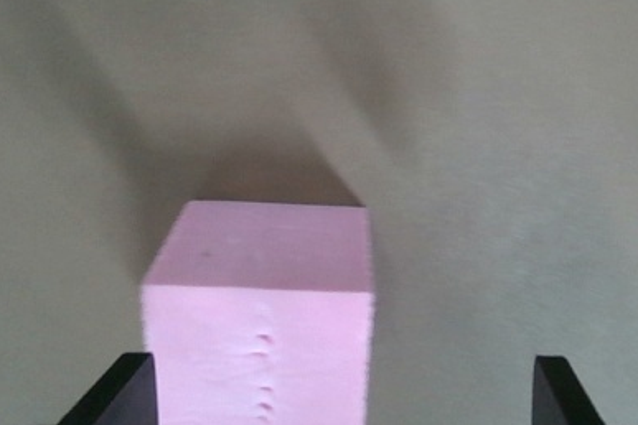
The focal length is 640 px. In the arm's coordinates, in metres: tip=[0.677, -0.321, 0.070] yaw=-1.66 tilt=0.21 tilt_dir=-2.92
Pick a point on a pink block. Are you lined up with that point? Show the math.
Pink block: at (262, 350)
Going straight down, the gripper lands at: (343, 353)
Offset right in the picture ≈ -0.022 m
Offset up in the picture ≈ 0.003 m
Picture right, in the arm's axes = (cos(yaw), sin(yaw)) = (cos(-1.66), sin(-1.66)) = (-0.089, -0.996)
Picture up, in the arm's axes = (-sin(yaw), cos(yaw)) = (0.996, -0.089)
Move = offset right × picture right + offset up × picture up = -0.022 × (-0.089, -0.996) + 0.003 × (0.996, -0.089) = (0.005, 0.022) m
Goal = tip + move = (0.677, -0.321) + (0.005, 0.022) = (0.682, -0.299) m
Distance to move = √(0.005² + 0.022²) = 0.023 m
Lined up (within 0.02 m)? 0.023 ≥ 0.02, so no
